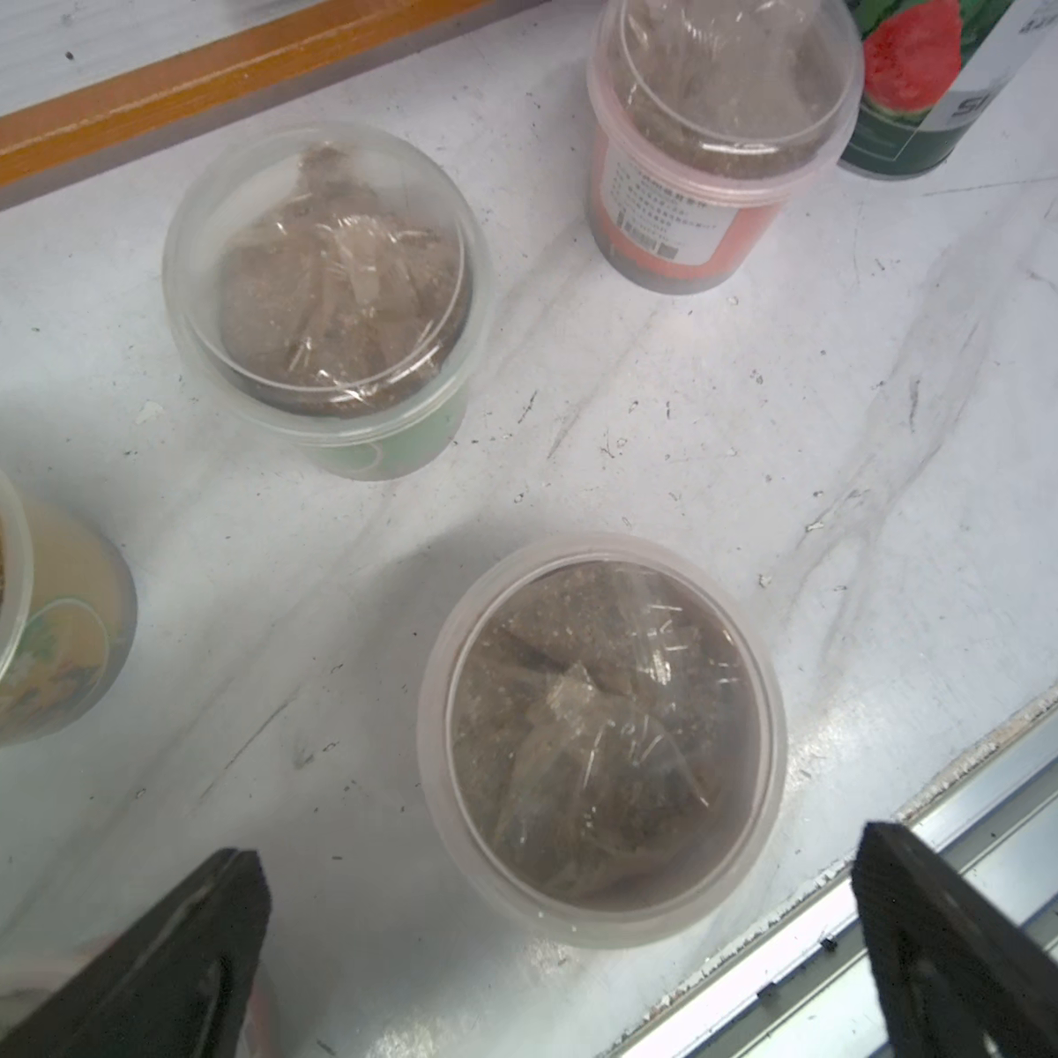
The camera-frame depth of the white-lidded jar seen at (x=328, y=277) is 13.7 cm.
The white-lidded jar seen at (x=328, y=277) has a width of 7.9 cm.
